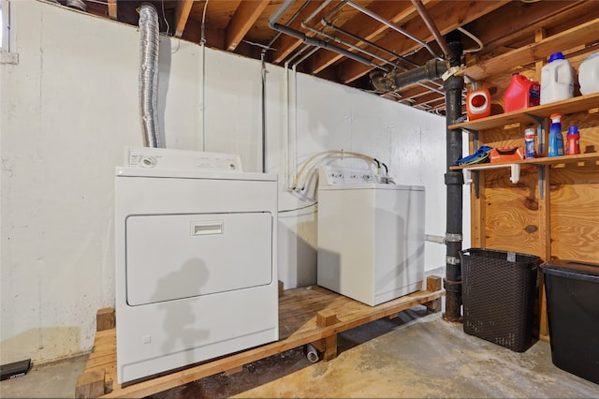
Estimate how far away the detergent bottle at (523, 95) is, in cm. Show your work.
Endpoints: (518, 73), (518, 110)
Actual span ≈ 25.5 cm
Apparent span = 110 - 73 = 37 px
Focal length ≈ 280 px
Depth = focal length * actual span / apparent span = 280 * 25.5 / 37 = 193.0 cm
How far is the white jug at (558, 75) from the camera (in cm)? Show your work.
Endpoints: (556, 52), (556, 101)
Actual span ≈ 31.0 cm
Apparent span = 101 - 52 = 49 px
Depth = focal length * actual span / apparent span = 280 * 31.0 / 49 = 177.1 cm
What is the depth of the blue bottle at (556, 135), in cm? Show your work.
Endpoints: (555, 113), (555, 156)
Actual span ≈ 27.6 cm
Apparent span = 156 - 113 = 43 px
Depth = focal length * actual span / apparent span = 280 * 27.6 / 43 = 179.7 cm
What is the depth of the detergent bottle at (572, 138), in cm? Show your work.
Endpoints: (573, 125), (573, 155)
Actual span ≈ 18.3 cm
Apparent span = 155 - 125 = 30 px
Depth = focal length * actual span / apparent span = 280 * 18.3 / 30 = 170.8 cm
